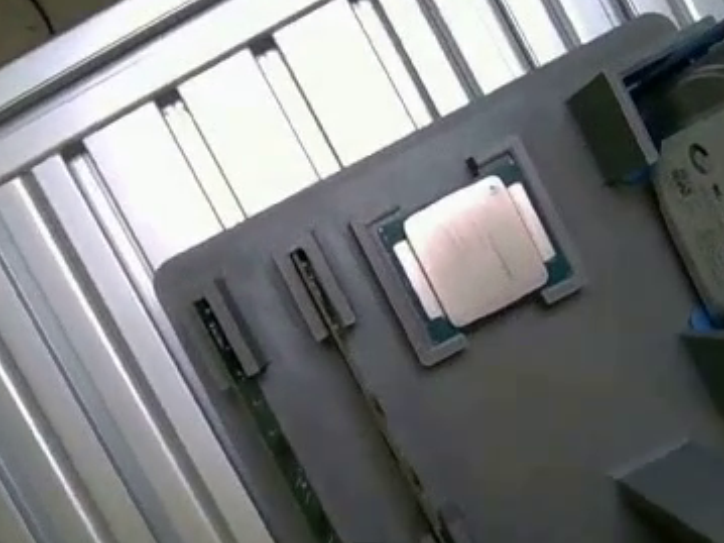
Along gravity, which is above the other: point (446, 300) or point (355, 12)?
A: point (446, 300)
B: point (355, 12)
A

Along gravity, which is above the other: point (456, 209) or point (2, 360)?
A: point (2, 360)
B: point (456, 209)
B

